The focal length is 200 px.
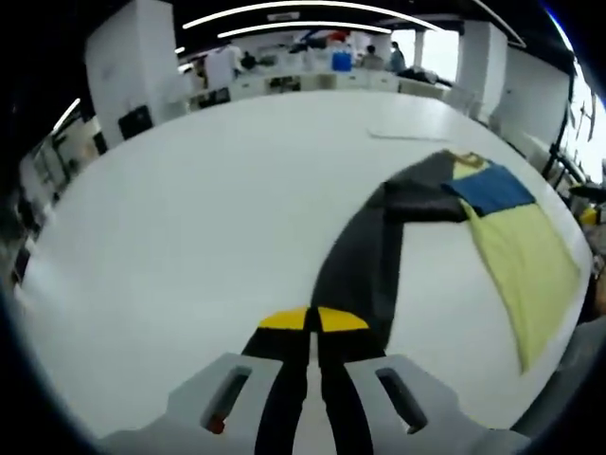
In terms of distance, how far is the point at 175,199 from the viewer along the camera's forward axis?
0.917 ft

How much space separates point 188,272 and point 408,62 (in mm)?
6330

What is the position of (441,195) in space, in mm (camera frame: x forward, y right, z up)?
(242, 186, 38)

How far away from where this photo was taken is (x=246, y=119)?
0.529 metres

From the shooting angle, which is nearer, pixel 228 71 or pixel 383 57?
pixel 228 71

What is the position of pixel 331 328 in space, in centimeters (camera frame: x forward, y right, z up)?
(8.3, 1.0, -4.8)

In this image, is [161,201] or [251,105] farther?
[251,105]

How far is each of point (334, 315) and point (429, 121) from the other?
0.687m

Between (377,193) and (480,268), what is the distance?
0.165 m

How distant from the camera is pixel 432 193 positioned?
24.3cm

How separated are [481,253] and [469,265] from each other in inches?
1.33

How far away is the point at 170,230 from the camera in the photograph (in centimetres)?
23.1

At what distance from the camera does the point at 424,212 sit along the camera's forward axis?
226mm

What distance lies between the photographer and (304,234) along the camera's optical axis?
0.723ft

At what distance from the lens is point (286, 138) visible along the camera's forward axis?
1.316 ft

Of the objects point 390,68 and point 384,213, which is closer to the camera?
point 384,213

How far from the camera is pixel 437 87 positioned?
70.00 inches
